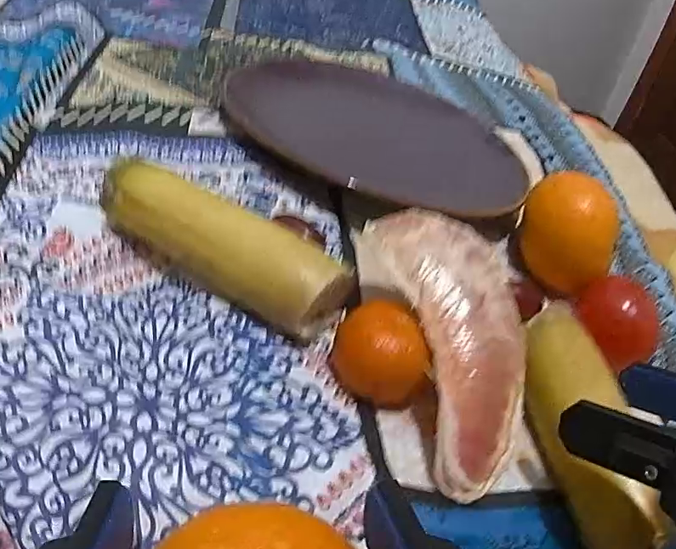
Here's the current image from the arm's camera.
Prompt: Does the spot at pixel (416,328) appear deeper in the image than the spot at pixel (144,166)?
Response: No.

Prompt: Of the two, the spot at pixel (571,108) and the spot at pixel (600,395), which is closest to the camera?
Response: spot at pixel (600,395)

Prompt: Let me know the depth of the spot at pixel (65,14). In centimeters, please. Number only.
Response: 31.7

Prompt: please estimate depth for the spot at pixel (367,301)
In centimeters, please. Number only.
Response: 19.3

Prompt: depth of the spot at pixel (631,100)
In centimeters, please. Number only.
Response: 195.2

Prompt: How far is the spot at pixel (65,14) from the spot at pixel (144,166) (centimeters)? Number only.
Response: 21.8

